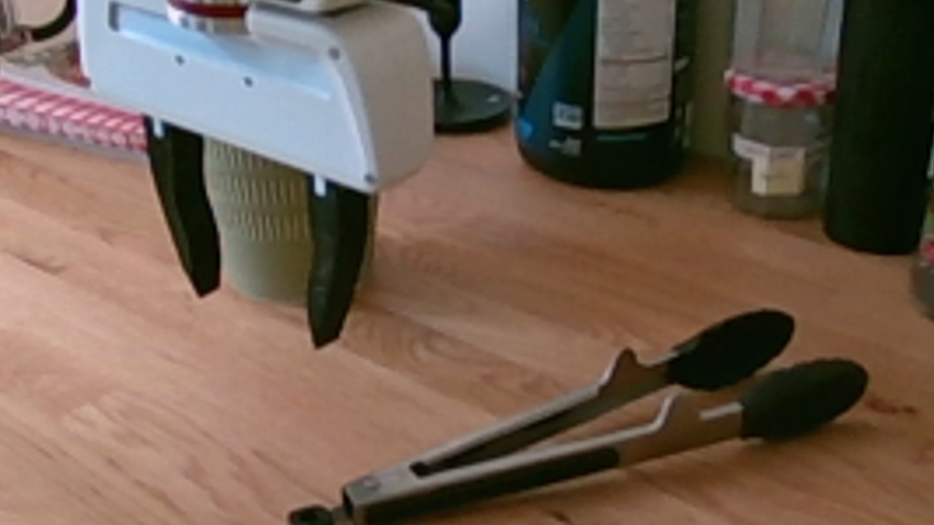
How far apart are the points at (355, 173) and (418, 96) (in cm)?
4.3
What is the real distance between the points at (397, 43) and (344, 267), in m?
0.12
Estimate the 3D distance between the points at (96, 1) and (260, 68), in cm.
10.9
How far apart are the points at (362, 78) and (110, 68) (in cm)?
17.3
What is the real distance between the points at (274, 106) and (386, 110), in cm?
6.3
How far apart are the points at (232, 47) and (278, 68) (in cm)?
2.8
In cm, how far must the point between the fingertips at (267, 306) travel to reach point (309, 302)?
4.9
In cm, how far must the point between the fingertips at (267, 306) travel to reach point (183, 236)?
5.5
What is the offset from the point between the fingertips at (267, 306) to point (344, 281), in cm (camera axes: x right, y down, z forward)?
4.4, -0.9, -3.9
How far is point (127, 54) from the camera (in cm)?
65.6
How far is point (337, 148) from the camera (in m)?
0.59
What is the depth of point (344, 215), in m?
0.64
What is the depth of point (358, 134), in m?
0.58
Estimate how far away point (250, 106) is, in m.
0.62
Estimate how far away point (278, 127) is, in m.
0.61
